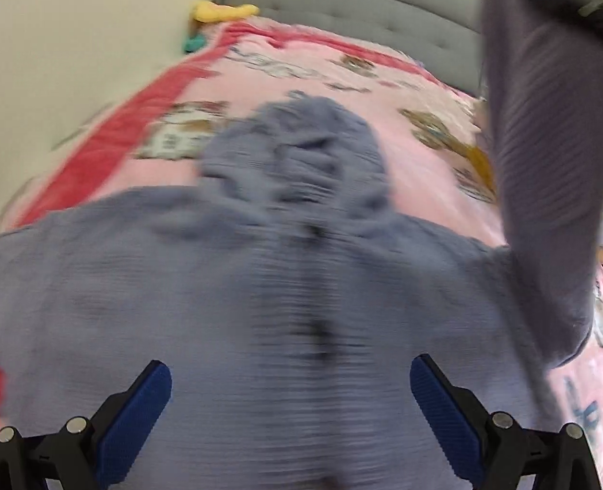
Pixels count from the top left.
What depth would a depth sensor at the camera report for pixel [294, 275]? Tell me briefly.
Maybe 27 centimetres.
How far is pixel [361, 453] from where the picture was taken? Answer in a sentence.
It's roughly 17 centimetres from the lens.
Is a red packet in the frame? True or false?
False.
Does this frame include the pink bed blanket? True or false?
True.
